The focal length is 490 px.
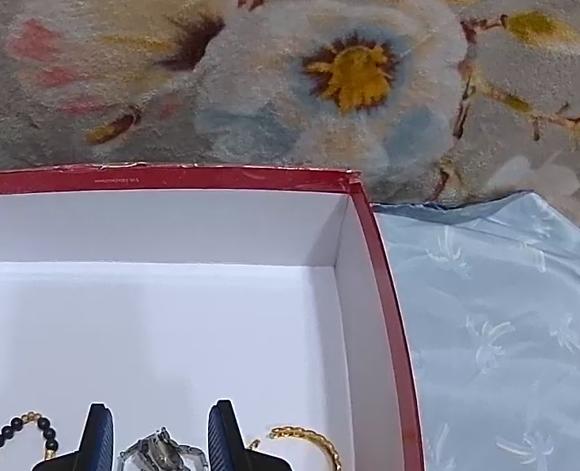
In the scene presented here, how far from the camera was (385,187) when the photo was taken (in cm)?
44.5

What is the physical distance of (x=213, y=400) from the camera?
29.1cm

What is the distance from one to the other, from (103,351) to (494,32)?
37.3 centimetres

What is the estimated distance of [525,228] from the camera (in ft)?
1.430

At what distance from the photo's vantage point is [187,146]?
411mm

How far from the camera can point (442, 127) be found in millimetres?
406

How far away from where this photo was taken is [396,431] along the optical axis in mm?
217

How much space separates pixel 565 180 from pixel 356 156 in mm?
219

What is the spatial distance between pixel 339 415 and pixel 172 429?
0.103 meters

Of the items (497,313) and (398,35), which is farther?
(497,313)

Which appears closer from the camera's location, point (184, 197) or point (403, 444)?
point (403, 444)

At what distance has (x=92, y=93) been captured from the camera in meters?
0.356

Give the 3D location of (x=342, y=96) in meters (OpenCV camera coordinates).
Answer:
(0.044, -0.107, 0.373)

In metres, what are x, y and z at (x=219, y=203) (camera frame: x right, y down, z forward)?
(-0.048, -0.022, 0.335)

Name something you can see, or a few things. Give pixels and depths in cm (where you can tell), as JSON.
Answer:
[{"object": "gold bangle", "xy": [312, 453]}, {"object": "silver watch", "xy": [162, 465], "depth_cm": 25.0}, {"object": "pale blue sheet", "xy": [554, 417], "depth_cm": 32.2}, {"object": "red box", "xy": [388, 322], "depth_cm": 25.3}, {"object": "black bead bracelet", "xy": [8, 449]}]

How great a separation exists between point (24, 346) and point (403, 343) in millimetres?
252

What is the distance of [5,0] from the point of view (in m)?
0.283
